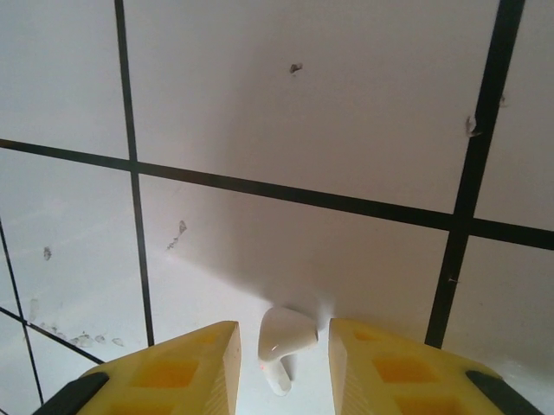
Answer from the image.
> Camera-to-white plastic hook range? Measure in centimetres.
9.4 centimeters
